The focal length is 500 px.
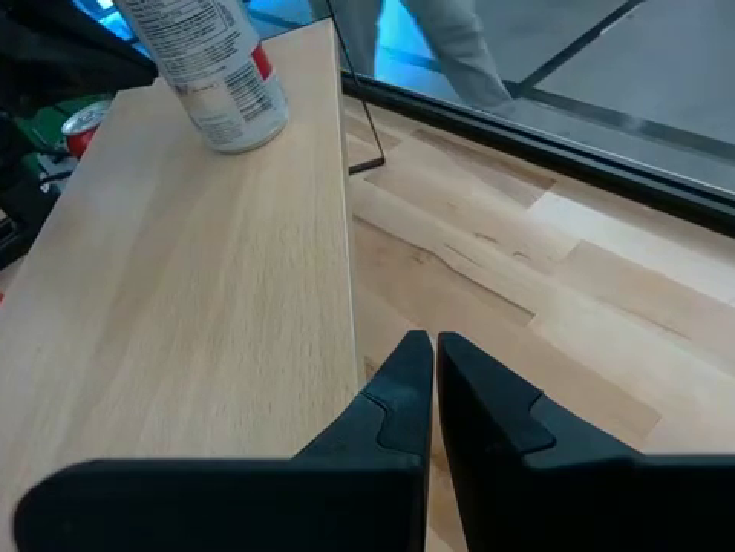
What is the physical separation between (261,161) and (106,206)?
3.97 inches

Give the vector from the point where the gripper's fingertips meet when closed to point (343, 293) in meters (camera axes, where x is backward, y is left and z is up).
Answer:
(-0.084, 0.025, 0.011)

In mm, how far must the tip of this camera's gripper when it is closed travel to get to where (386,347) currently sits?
241

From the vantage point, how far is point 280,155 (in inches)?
10.75

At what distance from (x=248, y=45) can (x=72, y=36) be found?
8.8 cm

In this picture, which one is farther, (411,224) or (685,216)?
(411,224)

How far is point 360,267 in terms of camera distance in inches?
15.86

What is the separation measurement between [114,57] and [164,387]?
0.597ft

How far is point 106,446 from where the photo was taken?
6.97 inches

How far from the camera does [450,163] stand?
451 mm

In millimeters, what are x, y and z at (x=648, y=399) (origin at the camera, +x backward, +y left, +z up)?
(-269, -157, -69)

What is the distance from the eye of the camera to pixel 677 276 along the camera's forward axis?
30.9cm

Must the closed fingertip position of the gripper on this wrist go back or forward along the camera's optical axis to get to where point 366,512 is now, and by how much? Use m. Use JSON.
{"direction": "back", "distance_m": 0.074}

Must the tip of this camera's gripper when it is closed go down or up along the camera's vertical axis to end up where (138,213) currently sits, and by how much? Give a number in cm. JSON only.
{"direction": "up", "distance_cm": 5.2}

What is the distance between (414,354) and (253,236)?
159mm

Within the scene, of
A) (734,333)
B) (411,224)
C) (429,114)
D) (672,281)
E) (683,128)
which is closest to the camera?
(734,333)

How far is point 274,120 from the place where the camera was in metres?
0.289

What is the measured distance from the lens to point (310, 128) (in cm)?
28.2

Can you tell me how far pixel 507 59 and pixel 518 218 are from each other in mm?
2005

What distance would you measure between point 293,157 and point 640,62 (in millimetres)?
2022

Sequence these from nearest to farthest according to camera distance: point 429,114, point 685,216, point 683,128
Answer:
point 685,216, point 429,114, point 683,128

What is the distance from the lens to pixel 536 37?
2.146 m

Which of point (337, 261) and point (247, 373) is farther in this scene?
point (337, 261)

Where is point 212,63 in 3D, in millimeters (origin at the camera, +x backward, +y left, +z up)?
(-255, 79, 108)

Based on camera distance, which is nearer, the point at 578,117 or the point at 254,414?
the point at 254,414

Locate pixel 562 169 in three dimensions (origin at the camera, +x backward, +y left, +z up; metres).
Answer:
(-0.402, -0.162, 0.088)

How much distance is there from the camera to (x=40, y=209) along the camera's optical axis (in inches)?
23.88
